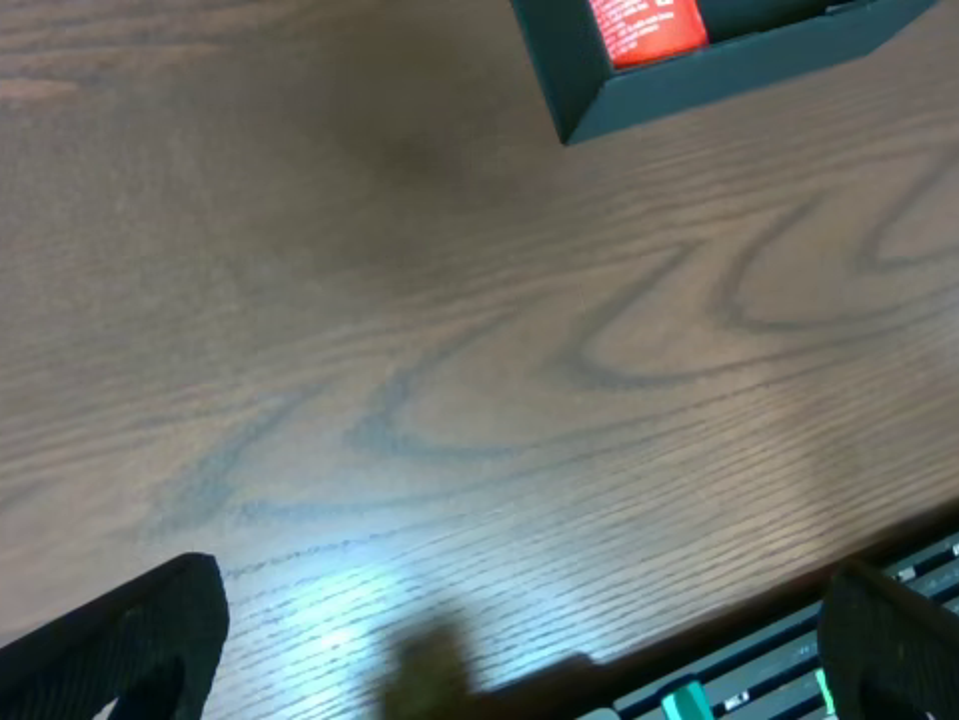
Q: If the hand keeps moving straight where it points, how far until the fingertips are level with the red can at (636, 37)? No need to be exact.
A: 10 in.
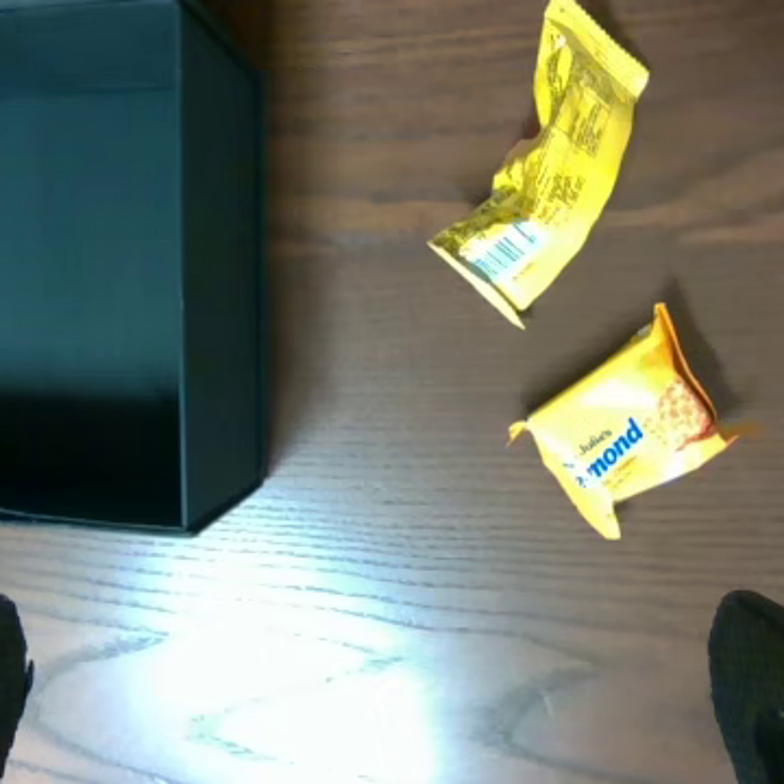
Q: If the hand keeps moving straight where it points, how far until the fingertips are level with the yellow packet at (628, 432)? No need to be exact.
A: 6 in.
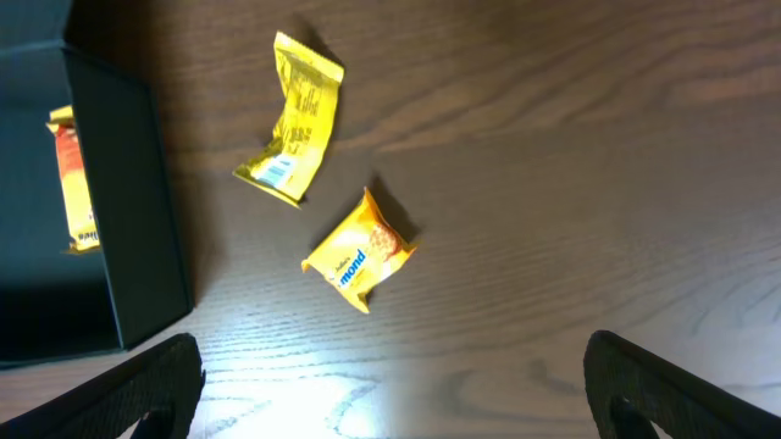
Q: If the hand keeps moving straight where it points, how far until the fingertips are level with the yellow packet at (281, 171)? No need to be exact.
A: 7 in.
